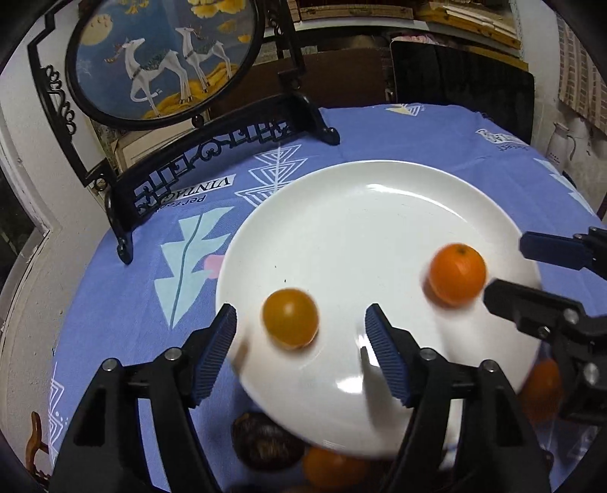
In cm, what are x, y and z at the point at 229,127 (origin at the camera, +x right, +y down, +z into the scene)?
(-11.1, -19.0, 31.6)

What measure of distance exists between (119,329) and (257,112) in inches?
14.28

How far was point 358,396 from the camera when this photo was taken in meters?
0.118

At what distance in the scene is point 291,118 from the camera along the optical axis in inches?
14.49

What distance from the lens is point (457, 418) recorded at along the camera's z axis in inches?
3.40

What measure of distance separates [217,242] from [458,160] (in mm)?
341

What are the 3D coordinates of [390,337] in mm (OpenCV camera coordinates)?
(37, 36, 85)

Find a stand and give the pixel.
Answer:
(167, 61)

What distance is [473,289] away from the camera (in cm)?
11.8

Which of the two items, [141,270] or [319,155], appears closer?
[141,270]

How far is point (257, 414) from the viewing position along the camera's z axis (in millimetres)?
114

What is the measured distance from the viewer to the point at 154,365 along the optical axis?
6.4cm

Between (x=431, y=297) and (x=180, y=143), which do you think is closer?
(x=431, y=297)

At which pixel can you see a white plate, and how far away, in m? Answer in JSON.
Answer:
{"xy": [379, 212], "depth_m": 0.214}

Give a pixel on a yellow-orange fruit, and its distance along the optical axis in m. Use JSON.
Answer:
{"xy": [290, 317], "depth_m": 0.125}

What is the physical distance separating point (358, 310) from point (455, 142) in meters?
0.342

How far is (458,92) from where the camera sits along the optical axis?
53.16 inches

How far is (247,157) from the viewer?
14.65 inches

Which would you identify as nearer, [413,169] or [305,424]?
[305,424]

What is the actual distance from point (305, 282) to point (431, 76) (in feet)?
8.524
